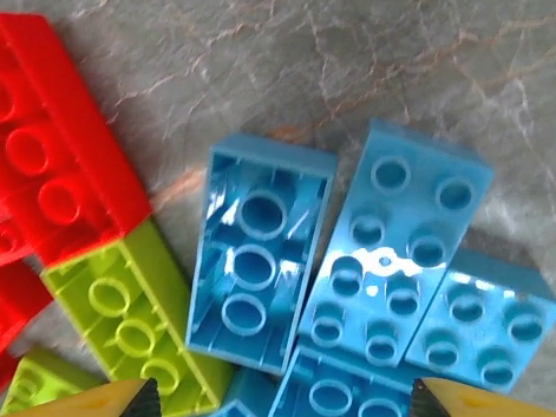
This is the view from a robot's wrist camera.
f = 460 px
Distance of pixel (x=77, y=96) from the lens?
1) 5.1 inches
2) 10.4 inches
1
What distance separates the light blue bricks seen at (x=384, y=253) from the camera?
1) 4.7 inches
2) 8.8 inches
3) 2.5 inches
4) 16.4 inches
1
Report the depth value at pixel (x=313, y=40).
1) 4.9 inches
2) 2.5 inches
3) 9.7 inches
1
